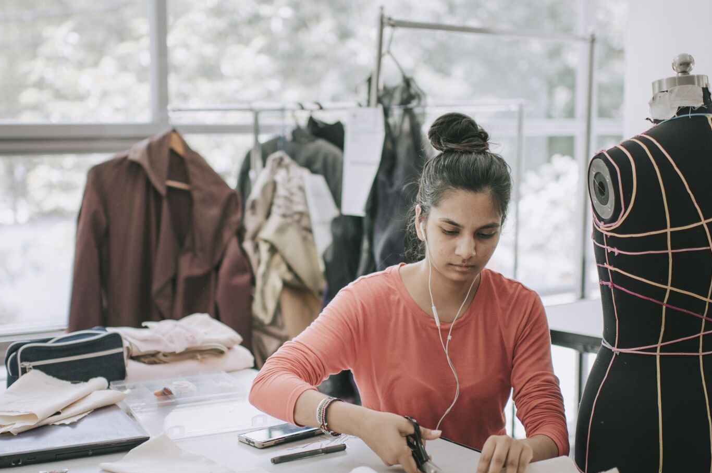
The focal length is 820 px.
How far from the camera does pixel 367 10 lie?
4.22m

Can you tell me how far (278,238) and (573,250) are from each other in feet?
7.29

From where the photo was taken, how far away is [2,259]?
304 cm

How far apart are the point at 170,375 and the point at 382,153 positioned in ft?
4.31

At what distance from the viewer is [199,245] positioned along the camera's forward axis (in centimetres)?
291

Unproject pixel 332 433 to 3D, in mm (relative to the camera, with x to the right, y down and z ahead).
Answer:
(-43, 356, 1471)

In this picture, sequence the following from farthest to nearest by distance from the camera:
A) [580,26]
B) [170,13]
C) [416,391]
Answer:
[580,26] → [170,13] → [416,391]

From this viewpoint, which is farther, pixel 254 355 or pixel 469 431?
pixel 254 355

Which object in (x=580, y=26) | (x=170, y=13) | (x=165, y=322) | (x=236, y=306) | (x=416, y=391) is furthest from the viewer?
(x=580, y=26)

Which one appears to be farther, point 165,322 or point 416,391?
point 165,322

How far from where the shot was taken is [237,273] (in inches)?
113

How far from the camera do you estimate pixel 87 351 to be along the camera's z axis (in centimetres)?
181

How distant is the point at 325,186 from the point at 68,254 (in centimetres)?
106

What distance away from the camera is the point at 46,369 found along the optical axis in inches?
68.3

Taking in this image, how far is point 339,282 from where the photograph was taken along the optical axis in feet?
9.63

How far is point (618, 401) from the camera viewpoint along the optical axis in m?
1.41

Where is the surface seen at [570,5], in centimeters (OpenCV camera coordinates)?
(117, -126, 458)

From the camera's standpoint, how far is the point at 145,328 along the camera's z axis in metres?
2.52

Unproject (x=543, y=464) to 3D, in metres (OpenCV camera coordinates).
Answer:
(0.29, 0.35, 1.26)

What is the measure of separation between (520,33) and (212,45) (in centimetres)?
133

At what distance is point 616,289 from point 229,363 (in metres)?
1.01

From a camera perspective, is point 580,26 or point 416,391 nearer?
point 416,391

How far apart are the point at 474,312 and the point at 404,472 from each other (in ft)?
1.62
